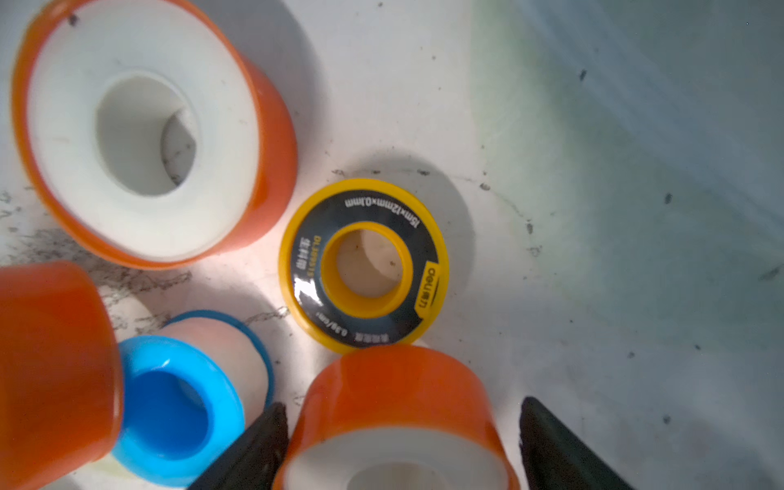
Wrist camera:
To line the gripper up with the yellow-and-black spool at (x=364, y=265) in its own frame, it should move 0.5 inches to the left and 1.4 inches up.
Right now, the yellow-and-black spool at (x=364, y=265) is 1.9 inches from the gripper tips.
